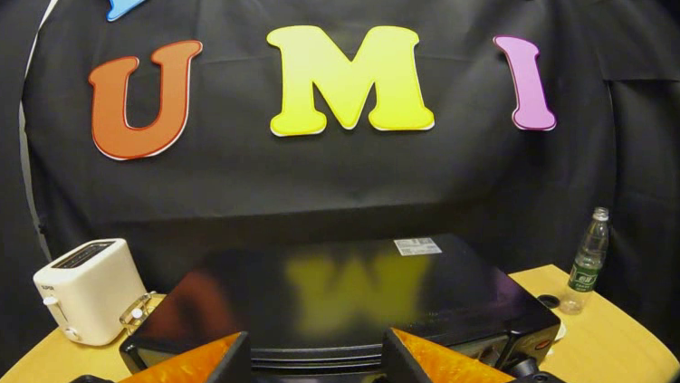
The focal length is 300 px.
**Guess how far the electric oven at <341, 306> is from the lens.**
7.4 in

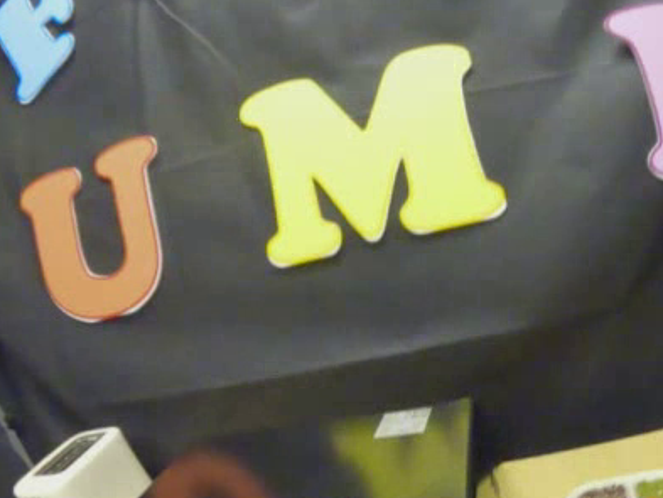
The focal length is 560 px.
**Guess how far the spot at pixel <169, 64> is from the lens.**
31.3 in

